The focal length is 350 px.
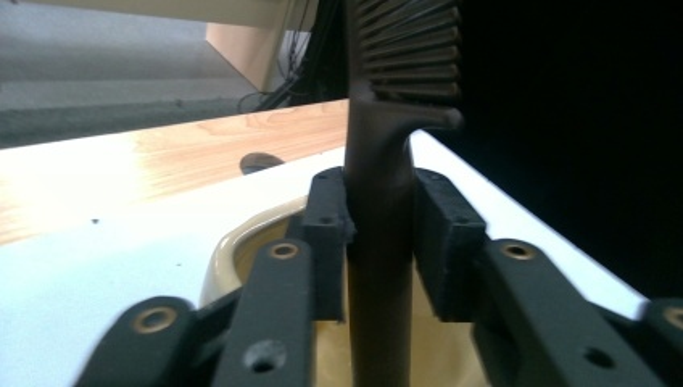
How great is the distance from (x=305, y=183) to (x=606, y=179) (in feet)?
3.211

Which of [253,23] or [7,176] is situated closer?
[7,176]

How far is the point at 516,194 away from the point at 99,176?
1.120 metres

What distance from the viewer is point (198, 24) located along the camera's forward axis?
221.5cm

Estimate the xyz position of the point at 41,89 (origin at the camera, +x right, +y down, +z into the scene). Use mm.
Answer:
(-1130, -392, 1304)

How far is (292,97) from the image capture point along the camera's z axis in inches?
60.17

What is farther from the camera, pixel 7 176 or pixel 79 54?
pixel 79 54

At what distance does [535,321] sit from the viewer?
0.054m

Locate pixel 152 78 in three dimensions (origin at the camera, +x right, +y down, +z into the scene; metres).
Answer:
(-0.879, -0.536, 1.612)

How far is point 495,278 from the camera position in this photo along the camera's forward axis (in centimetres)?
6.8

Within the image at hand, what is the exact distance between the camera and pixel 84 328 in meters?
0.168

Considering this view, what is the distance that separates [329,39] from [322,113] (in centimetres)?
104.1

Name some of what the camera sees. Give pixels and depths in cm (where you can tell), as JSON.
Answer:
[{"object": "cream cup", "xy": [234, 255]}, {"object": "white table", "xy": [97, 258], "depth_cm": 19.5}]

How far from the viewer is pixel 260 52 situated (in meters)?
1.812

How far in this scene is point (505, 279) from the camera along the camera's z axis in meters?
0.065

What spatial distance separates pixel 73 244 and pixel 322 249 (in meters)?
0.188

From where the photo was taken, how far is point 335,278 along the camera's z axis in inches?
3.24

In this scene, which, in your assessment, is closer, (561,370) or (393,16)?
(561,370)
